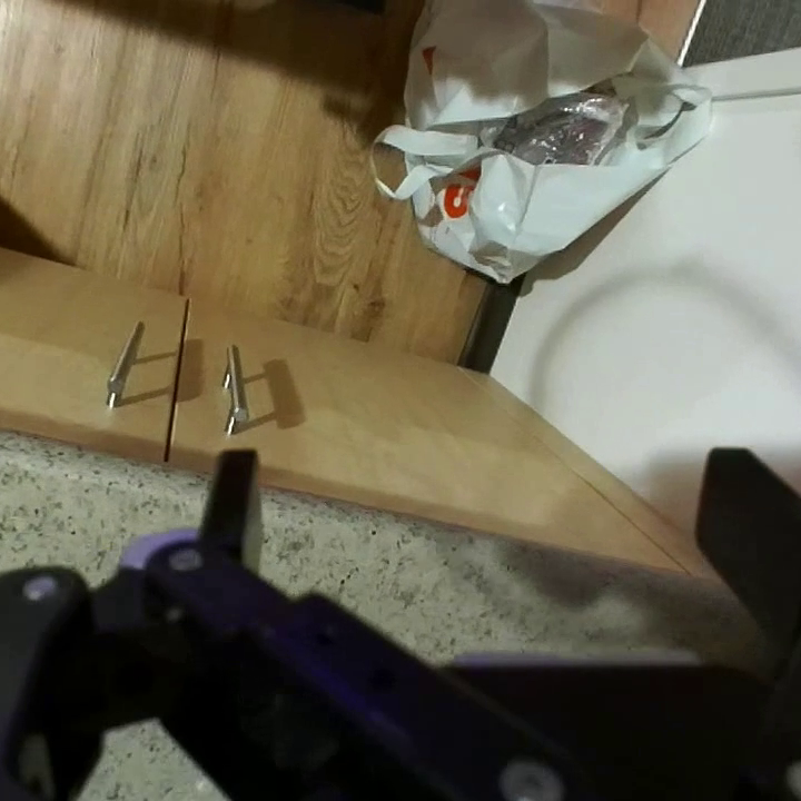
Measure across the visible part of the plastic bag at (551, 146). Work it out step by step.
Physical size ≈ 31.8 cm
Endpoints: (405, 83), (646, 187)
Size in the image = √((646 − 405)² + (187 − 83)²) = 262 px
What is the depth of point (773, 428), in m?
0.667
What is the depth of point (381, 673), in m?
0.086
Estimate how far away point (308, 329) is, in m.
1.181
